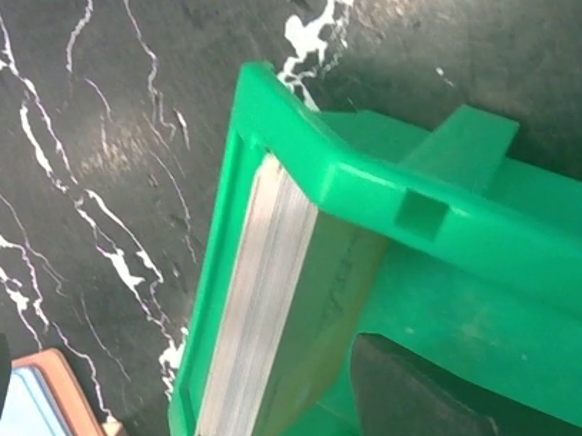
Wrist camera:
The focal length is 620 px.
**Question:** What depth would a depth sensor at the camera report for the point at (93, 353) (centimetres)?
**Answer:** 25.3

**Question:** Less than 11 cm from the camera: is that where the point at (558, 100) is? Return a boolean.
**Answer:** false

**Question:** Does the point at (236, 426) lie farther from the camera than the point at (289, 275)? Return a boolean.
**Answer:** true

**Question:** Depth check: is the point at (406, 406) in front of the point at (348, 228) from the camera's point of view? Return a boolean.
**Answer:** true

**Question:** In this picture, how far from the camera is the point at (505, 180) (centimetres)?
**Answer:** 15.7

